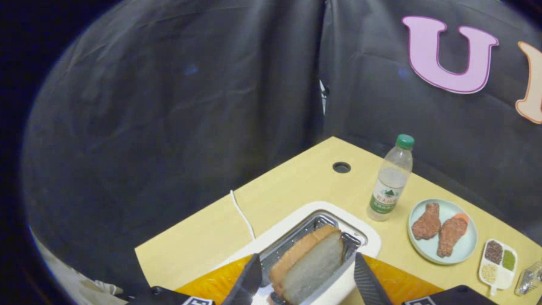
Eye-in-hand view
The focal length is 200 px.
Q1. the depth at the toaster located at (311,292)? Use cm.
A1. approximately 14.0 cm

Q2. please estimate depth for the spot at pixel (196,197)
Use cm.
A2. approximately 72.2 cm

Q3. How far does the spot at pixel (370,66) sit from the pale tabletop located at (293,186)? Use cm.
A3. approximately 55.1 cm

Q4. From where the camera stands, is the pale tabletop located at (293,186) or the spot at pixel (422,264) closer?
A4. the spot at pixel (422,264)

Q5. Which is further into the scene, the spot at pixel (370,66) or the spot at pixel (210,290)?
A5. the spot at pixel (370,66)

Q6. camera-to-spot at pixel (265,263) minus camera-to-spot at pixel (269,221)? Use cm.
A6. approximately -24.6 cm

